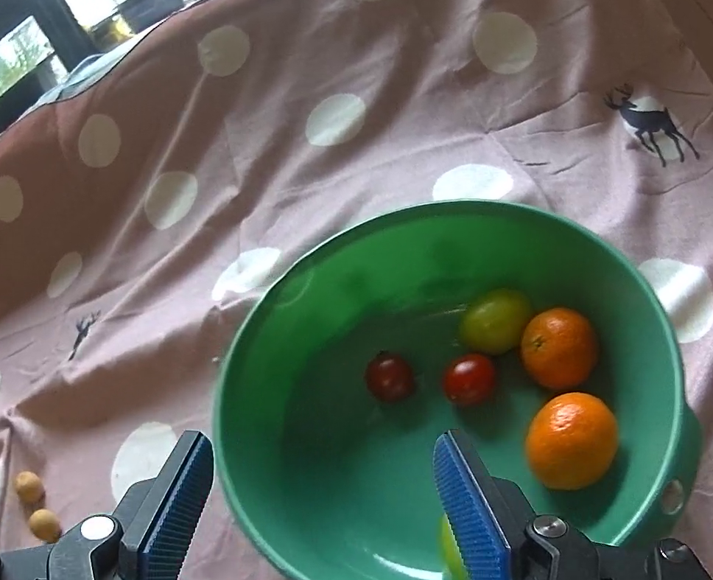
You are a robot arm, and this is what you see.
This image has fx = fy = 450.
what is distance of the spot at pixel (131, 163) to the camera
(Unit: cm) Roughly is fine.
~50 centimetres
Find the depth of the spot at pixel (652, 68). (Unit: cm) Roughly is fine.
~33 centimetres
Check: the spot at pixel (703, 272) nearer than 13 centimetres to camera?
no
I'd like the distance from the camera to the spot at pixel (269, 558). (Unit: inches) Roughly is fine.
~5 inches
